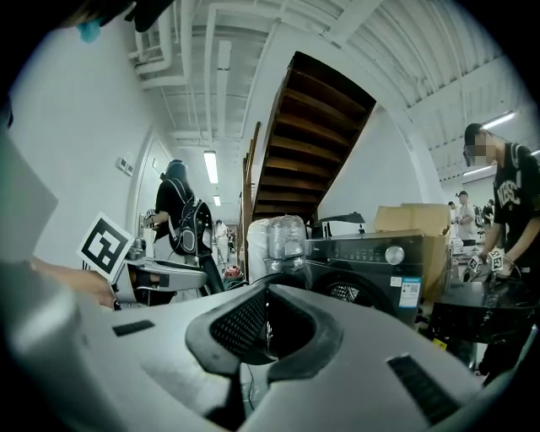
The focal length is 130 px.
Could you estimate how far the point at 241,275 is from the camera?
1.72 meters
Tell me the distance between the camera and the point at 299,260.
1.21 meters
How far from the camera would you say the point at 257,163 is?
1.78 meters
